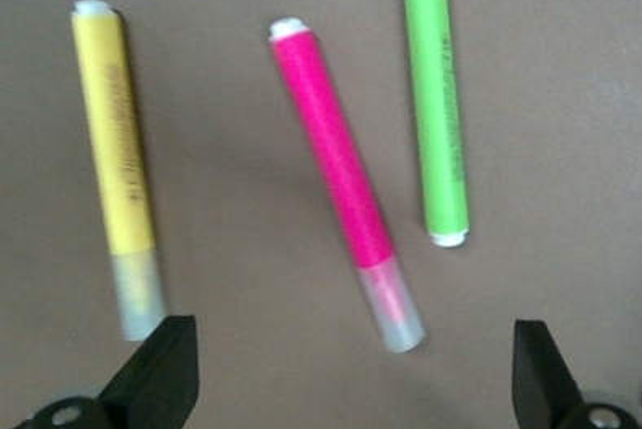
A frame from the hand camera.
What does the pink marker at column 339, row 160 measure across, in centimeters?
1.5
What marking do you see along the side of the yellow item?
Dark printed text
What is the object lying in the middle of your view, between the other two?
A pink marker
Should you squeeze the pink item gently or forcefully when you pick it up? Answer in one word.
Gently
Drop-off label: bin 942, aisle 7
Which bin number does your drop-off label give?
The label gives bin 942.
